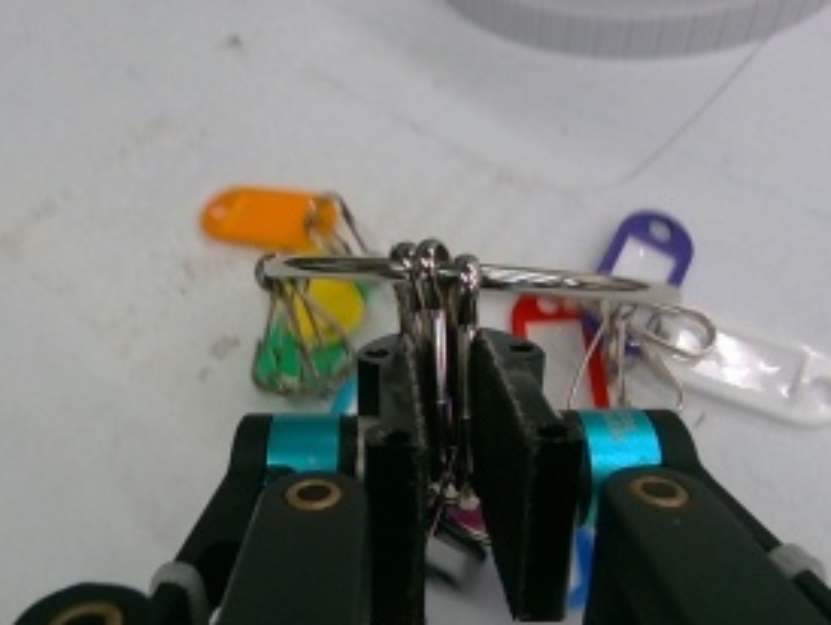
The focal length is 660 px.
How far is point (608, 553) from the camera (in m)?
0.07
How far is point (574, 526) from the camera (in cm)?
8.0
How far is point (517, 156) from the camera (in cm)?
21.1
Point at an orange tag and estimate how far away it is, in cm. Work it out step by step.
Position in the image: (280, 219)
Edges: (201, 219), (335, 219)
Span in pixels = 335 - 201 = 134 px
Physical span ≈ 4.5 cm
Distance from the camera = focal length * physical span / span in pixels = 660 * 4.5 / 134 = 22.2 cm
